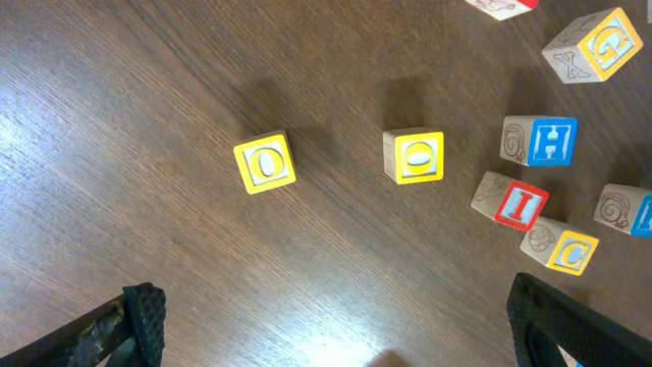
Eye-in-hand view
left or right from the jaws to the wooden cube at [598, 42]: right
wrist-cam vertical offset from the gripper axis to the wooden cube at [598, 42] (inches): up 2.5
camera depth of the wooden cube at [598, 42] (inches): 7.6
